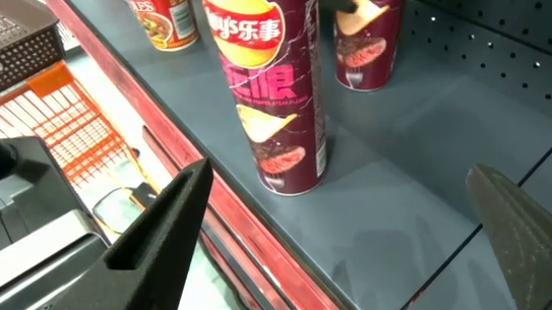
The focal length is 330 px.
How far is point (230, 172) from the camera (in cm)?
33.9
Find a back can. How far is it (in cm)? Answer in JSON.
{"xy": [366, 44], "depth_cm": 33.8}
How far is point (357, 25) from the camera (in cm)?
32.5
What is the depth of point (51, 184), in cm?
44.4
